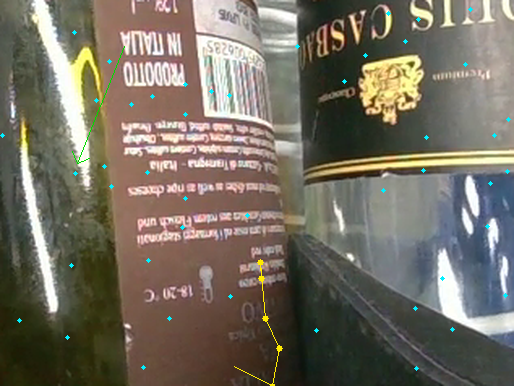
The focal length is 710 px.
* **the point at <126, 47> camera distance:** 11 cm
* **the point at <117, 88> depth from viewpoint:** 11 cm
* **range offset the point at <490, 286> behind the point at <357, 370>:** 4 cm
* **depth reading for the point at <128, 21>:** 11 cm
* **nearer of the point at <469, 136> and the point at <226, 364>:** The point at <226, 364>
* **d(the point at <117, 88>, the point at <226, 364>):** 5 cm
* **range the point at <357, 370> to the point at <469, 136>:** 6 cm
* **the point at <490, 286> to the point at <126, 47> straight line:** 9 cm
